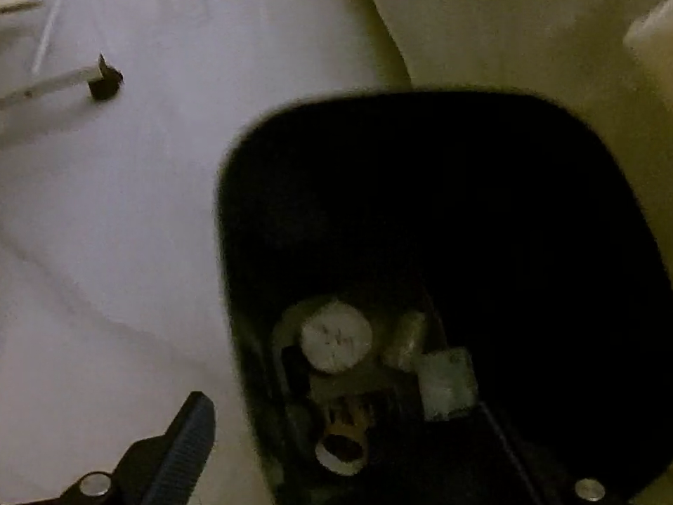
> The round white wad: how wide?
6.7 centimetres
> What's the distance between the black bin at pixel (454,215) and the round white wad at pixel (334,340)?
16.5 centimetres
